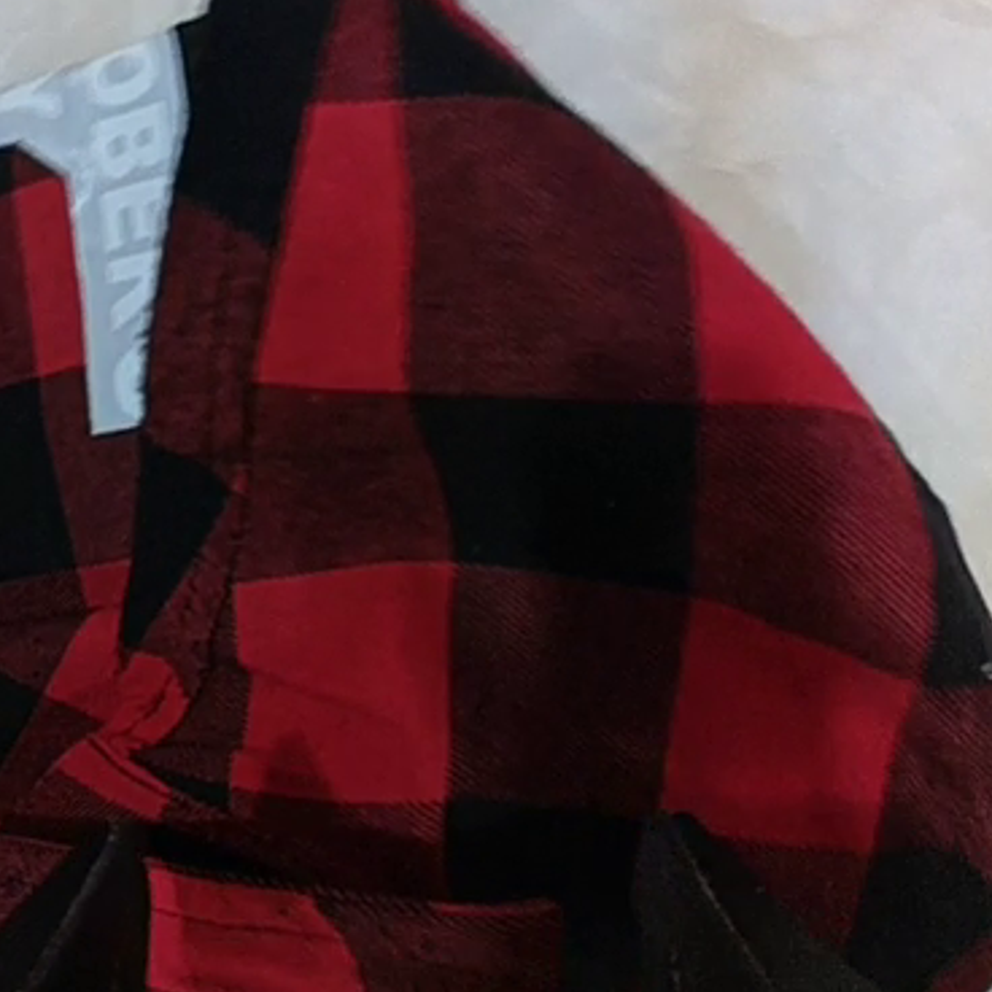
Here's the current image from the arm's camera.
distance from fingertips to the plaid: 5 cm.
